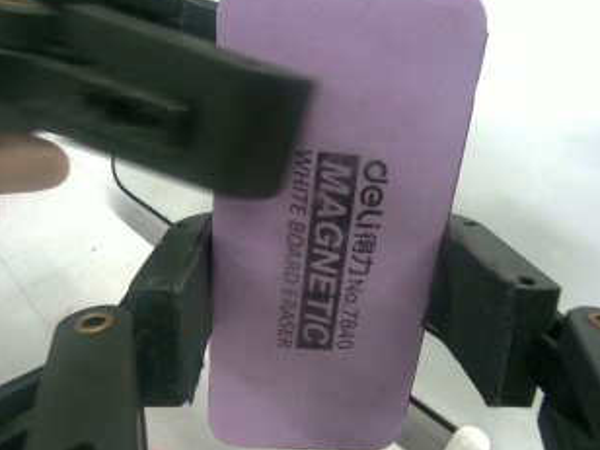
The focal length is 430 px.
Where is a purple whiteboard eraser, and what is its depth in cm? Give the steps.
Position in the image: (326, 250)
Endpoints: (215, 213), (445, 220)
Apparent size = √((445 - 215)² + (220 - 213)²) = 230 px
Real size ≈ 4.5 cm
Depth = focal length × real size / apparent size = 430 × 4.5 / 230 = 8.4 cm
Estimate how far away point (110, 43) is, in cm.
6.6
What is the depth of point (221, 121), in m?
0.069
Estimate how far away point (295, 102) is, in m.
0.078
